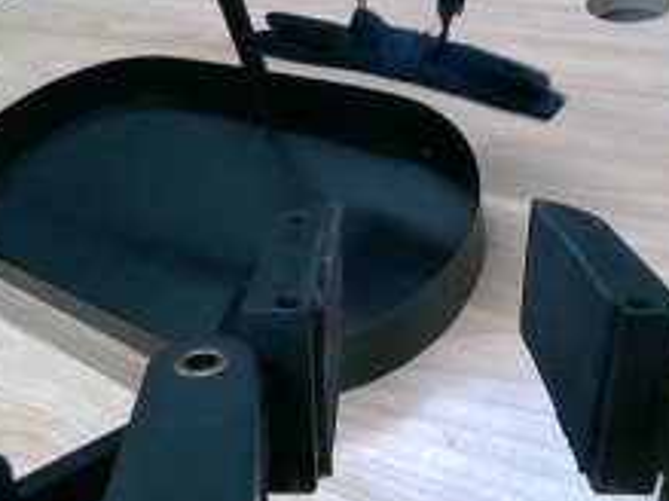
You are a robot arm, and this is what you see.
For the spot at pixel <505, 230> and the spot at pixel <401, 401>, whose distance to the camera is larger?
A. the spot at pixel <505, 230>
B. the spot at pixel <401, 401>
A
For the spot at pixel <389, 450> and the spot at pixel <261, 245>, whose distance to the camera is larger?
A. the spot at pixel <389, 450>
B. the spot at pixel <261, 245>
B
For the spot at pixel <32, 429> and the spot at pixel <47, 187>, whose distance to the camera is larger?
A. the spot at pixel <47, 187>
B. the spot at pixel <32, 429>
A
Checking: how far is the spot at pixel <478, 487> from the spot at pixel <401, 401>?
A. 0.8 cm
B. 4.0 cm
C. 1.8 cm
D. 0.4 cm
B
What's the depth to the spot at pixel <478, 487>?
A. 10.3 cm
B. 82.7 cm
C. 20.6 cm
D. 41.3 cm
C
